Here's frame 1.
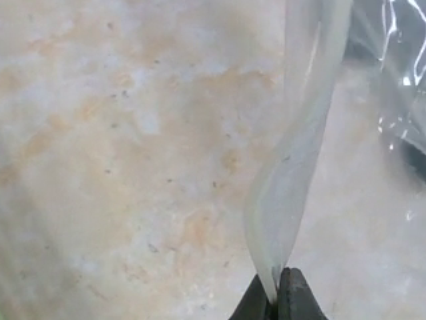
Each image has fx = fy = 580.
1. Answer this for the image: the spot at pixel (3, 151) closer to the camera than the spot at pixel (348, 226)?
yes
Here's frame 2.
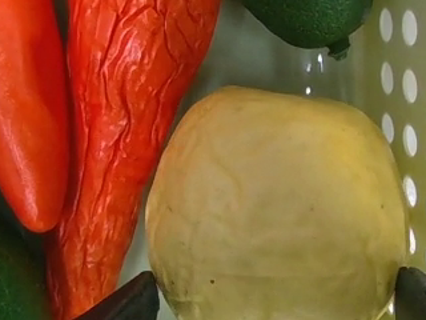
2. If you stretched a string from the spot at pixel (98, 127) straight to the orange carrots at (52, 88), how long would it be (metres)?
approximately 0.014 m
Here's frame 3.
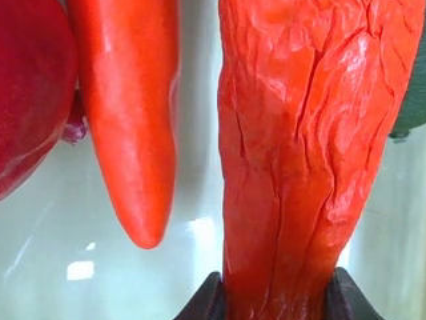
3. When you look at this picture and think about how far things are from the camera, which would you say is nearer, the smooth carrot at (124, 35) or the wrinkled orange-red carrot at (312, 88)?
the wrinkled orange-red carrot
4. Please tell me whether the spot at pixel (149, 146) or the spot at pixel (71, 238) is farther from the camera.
the spot at pixel (71, 238)
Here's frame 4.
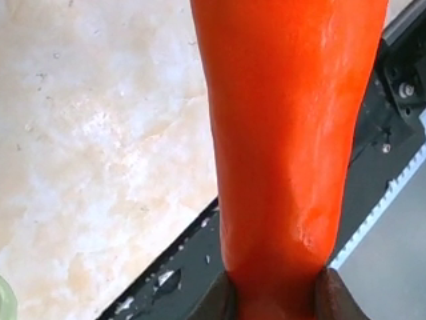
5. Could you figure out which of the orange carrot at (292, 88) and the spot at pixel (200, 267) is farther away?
the spot at pixel (200, 267)
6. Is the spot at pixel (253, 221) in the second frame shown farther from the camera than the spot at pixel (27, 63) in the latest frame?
no
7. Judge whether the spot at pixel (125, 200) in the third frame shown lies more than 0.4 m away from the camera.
no
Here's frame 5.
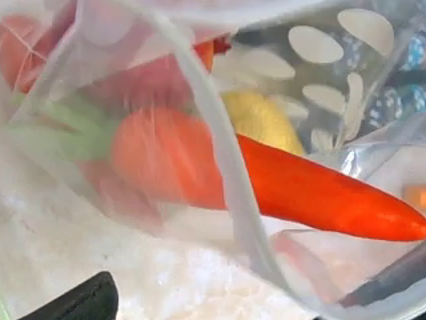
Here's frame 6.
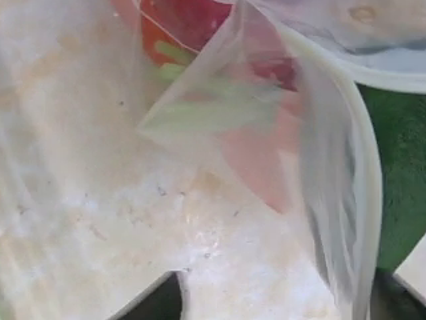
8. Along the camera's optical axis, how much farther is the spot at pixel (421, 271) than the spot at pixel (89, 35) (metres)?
approximately 0.114 m
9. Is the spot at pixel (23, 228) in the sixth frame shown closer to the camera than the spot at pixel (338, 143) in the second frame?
no
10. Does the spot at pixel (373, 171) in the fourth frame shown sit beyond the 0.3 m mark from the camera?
yes
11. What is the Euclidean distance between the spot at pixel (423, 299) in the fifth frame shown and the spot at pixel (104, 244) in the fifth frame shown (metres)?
approximately 0.256 m
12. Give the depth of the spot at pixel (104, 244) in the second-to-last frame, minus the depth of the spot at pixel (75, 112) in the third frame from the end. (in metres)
0.076 m
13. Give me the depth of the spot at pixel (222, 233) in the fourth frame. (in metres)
approximately 0.138 m
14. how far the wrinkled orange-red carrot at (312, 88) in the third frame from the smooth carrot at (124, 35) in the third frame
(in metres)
approximately 0.066 m
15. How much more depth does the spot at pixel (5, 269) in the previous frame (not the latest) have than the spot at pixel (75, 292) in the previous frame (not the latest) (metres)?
approximately 0.238 m
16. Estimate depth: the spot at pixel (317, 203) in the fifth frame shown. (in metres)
approximately 0.223 m
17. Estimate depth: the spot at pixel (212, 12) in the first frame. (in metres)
approximately 0.367 m
